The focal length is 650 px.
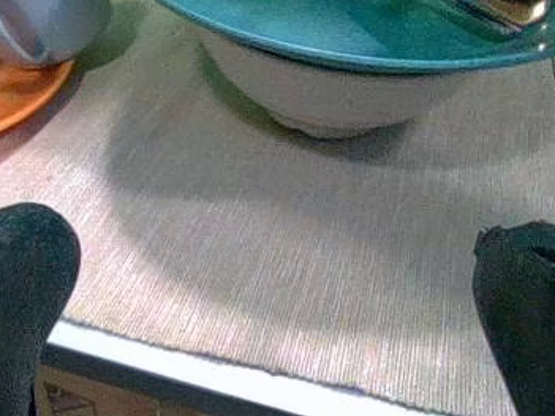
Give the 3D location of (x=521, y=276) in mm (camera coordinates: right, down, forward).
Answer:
(32, 9, 89)

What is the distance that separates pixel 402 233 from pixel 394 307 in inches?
1.58

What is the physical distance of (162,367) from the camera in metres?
0.214

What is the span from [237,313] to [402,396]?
62mm

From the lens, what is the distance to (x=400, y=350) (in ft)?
0.730

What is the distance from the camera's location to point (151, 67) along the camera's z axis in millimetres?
363

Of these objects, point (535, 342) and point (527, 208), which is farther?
point (527, 208)

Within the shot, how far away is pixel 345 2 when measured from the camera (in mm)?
307

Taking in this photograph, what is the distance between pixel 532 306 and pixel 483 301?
0.015 metres

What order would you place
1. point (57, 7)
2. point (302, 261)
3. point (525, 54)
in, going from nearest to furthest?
1. point (525, 54)
2. point (302, 261)
3. point (57, 7)

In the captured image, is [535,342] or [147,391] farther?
[147,391]

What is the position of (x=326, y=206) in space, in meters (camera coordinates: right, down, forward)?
(0.020, -0.001, 0.277)

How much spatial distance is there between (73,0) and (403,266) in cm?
22.0

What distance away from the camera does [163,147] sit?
0.306 meters

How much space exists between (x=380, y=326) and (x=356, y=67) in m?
0.090

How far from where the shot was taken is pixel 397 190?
0.286 metres

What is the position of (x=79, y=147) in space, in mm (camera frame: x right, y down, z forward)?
(-97, -29, 304)

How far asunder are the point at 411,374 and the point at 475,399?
2.0cm

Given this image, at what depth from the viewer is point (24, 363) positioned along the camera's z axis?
0.080 m

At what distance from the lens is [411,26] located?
285mm

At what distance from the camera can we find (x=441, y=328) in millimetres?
230

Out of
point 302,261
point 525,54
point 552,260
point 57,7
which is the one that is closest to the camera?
point 552,260

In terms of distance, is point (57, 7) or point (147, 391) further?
point (57, 7)
